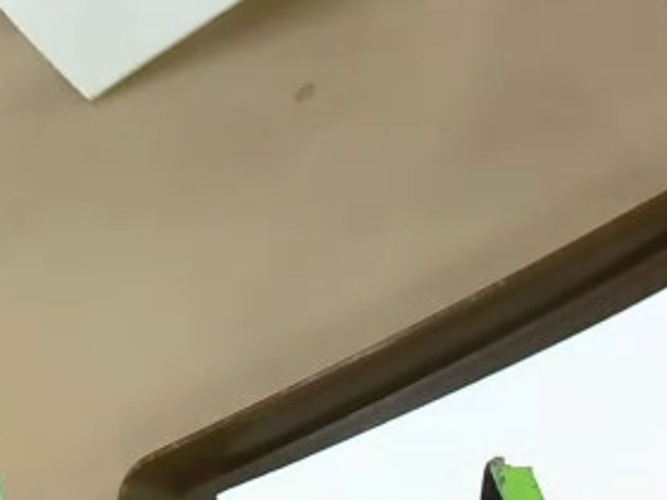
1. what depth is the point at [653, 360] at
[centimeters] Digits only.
41.7
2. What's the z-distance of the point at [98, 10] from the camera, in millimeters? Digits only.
553
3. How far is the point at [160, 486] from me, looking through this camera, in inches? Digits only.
17.4
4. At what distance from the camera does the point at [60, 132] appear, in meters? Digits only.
0.607
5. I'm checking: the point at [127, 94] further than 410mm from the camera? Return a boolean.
true
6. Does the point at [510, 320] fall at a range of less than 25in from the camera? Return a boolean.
true
